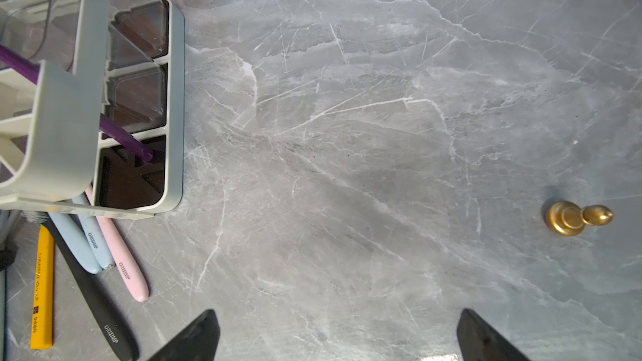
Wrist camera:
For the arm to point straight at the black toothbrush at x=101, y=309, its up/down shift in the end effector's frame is 11cm down.
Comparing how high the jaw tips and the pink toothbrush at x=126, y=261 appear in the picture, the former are lower.
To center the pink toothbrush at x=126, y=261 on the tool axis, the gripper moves 20cm left and 8cm down.
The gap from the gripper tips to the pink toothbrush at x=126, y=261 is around 24cm.
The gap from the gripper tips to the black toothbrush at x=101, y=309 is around 26cm.
